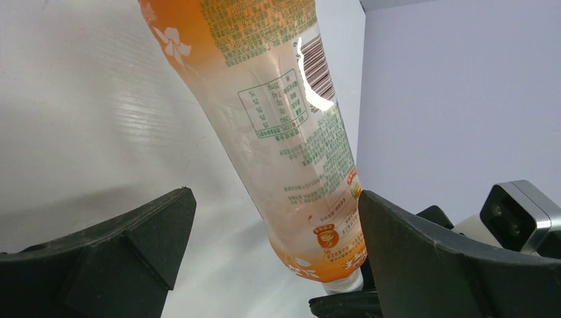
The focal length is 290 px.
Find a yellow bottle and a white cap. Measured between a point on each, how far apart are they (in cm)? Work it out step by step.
Yellow bottle: at (242, 48), depth ≈ 10.1 cm
White cap: at (351, 284), depth ≈ 19.6 cm
Gap in the image plane ≈ 13.8 cm
Depth gap = 19.6 − 10.1 = 9.5 cm
Distance = √(gap in the image plane² + depth gap²) = √(13.8² + 9.5²) = 16.8 cm
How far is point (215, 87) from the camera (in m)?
0.110
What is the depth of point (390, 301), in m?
0.104
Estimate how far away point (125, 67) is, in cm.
16.5
